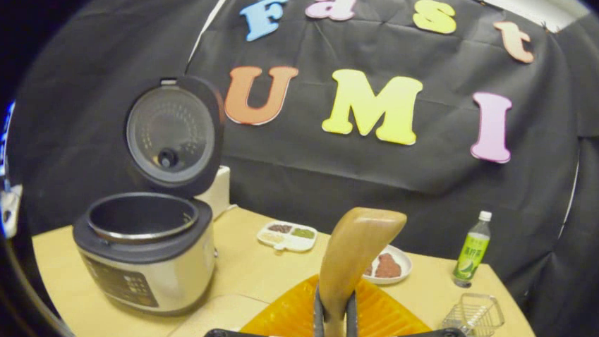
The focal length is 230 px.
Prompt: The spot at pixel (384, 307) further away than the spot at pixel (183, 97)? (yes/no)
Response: no

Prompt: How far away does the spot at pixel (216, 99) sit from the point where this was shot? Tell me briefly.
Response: Approximately 0.350 m.

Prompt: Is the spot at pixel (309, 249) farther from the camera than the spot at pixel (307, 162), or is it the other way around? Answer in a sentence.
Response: That's the spot at pixel (307, 162).

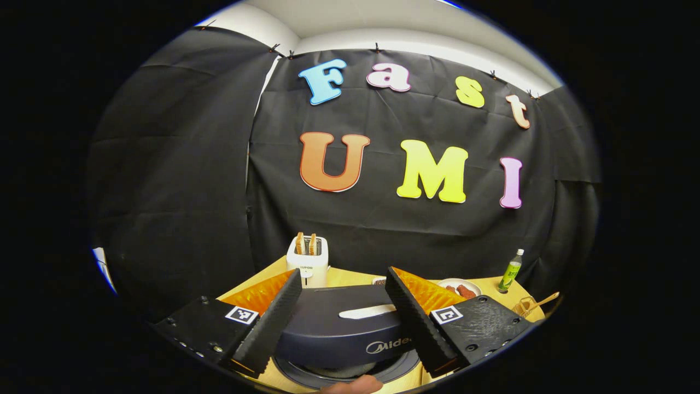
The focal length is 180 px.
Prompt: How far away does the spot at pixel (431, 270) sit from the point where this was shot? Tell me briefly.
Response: Approximately 0.706 m.

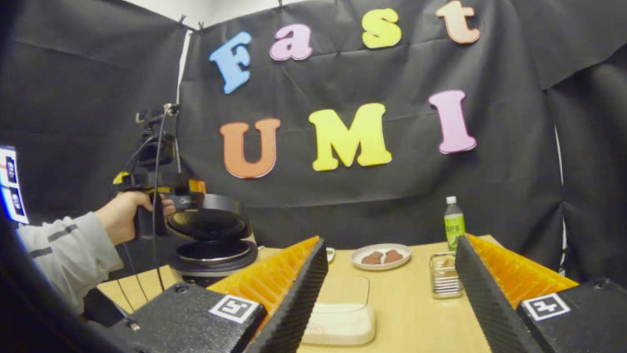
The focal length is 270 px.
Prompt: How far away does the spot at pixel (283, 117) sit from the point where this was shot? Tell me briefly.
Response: Approximately 1.273 m.

